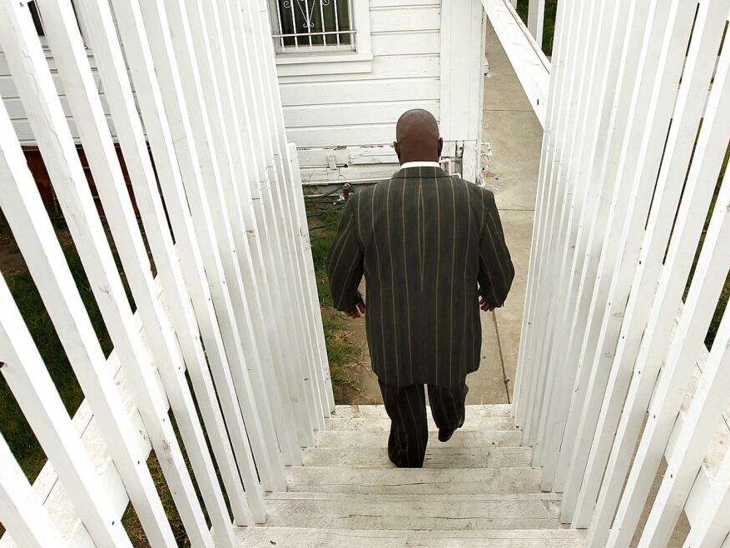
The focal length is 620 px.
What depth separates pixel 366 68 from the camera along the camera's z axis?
5749 mm

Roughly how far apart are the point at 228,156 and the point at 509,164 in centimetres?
544

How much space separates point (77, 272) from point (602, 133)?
15.5 ft

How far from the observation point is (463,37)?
17.9ft

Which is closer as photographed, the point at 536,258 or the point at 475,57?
the point at 536,258

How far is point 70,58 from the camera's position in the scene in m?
1.18

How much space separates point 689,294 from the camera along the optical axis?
125 centimetres

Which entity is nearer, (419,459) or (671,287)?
(671,287)

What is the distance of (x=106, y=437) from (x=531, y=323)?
85.6 inches

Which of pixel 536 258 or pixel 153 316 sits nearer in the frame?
pixel 153 316

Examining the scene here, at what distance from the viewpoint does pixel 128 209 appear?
1.40 m

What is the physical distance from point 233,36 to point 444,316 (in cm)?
131

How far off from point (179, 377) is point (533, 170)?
577cm

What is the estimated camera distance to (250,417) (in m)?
2.25

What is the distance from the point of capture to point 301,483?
2906mm

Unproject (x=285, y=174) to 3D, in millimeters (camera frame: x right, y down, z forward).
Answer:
(-350, -444, 2778)

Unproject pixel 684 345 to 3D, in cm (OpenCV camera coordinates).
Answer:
(70, 16, 130)

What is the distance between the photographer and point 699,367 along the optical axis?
4.68 ft

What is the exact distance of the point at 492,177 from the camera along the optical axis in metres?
6.63

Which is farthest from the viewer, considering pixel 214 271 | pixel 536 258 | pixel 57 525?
pixel 536 258

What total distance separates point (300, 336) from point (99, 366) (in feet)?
5.81

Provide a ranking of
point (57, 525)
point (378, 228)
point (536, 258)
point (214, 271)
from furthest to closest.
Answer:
1. point (536, 258)
2. point (378, 228)
3. point (214, 271)
4. point (57, 525)

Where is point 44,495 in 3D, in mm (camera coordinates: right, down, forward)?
(-661, 459, 1364)
